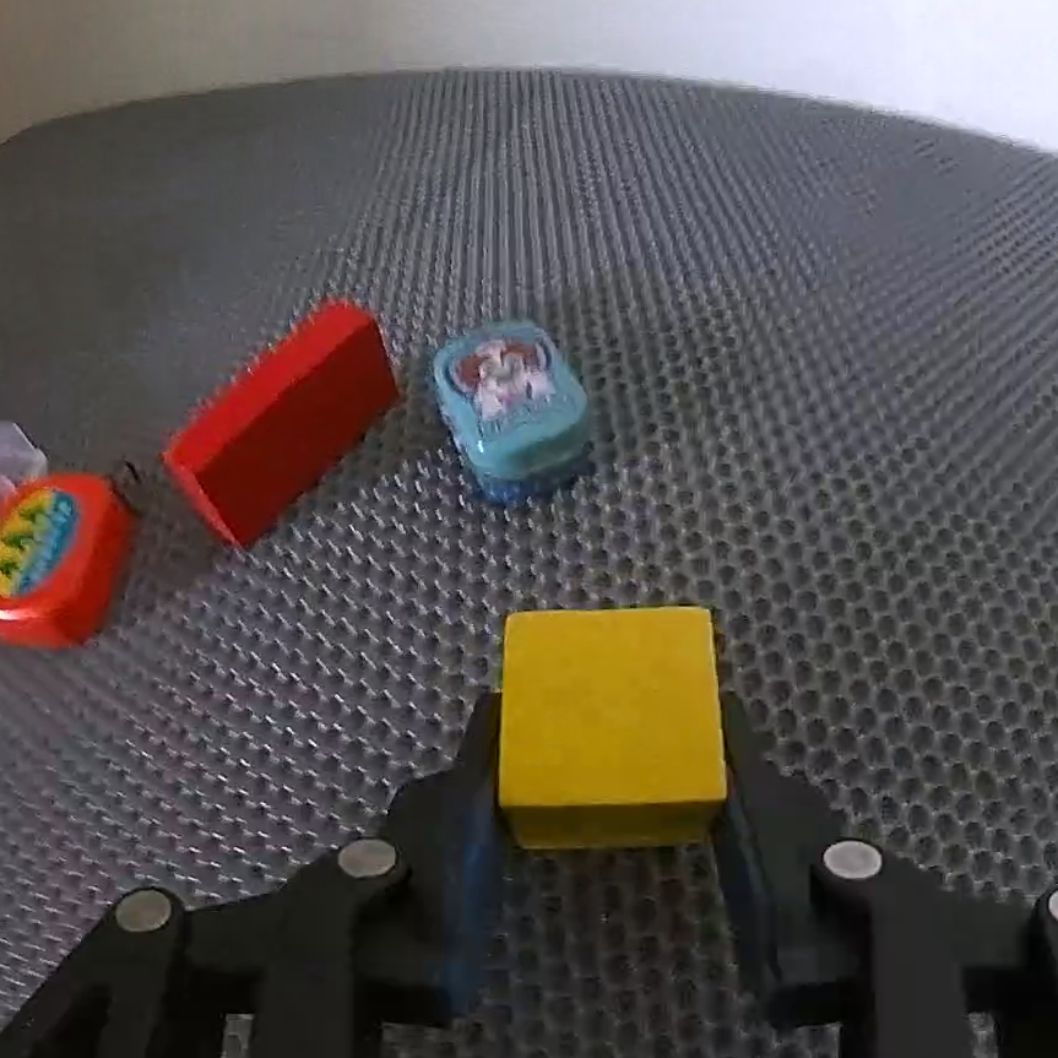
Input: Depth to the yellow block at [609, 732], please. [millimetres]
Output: around 98 millimetres
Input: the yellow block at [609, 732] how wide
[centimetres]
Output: around 3.0 centimetres
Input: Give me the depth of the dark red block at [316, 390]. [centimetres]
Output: around 16.4 centimetres
